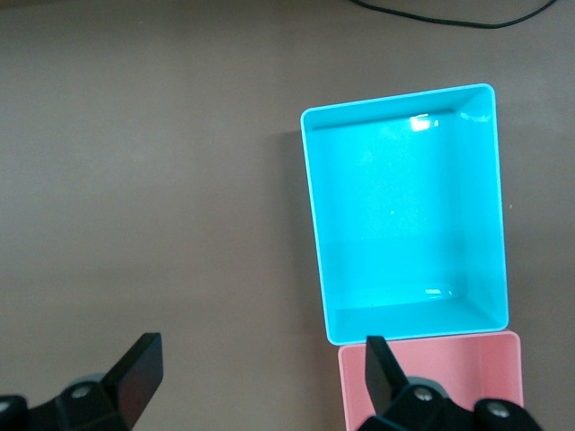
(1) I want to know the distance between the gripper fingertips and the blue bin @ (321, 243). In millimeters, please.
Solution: 335 millimetres, roughly.
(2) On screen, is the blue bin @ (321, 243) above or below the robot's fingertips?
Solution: In the photo, the blue bin @ (321, 243) is above the robot's fingertips.
